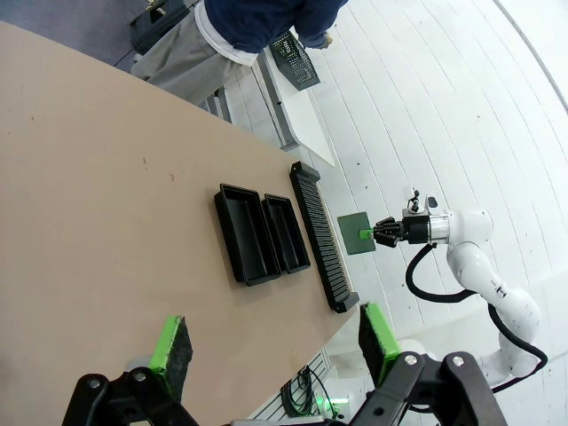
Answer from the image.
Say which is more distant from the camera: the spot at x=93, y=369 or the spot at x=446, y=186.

the spot at x=446, y=186

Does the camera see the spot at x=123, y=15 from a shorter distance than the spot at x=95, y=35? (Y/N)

N

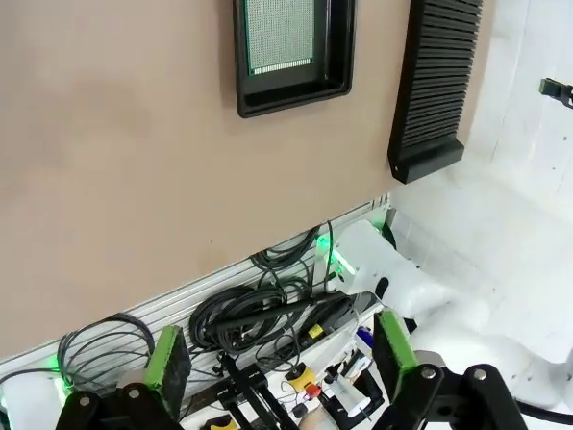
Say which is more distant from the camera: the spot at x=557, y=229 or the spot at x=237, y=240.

the spot at x=557, y=229

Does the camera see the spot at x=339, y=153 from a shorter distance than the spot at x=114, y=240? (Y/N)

N

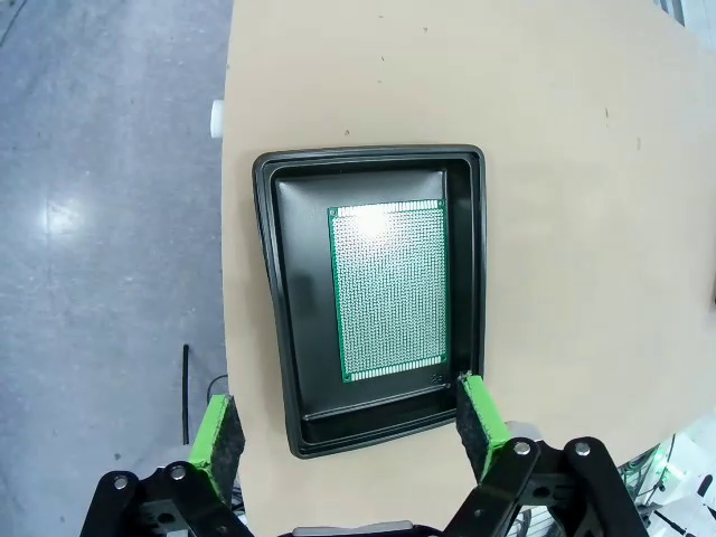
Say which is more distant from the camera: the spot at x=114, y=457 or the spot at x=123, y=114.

the spot at x=114, y=457

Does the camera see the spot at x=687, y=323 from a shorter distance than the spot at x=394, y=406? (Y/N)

N

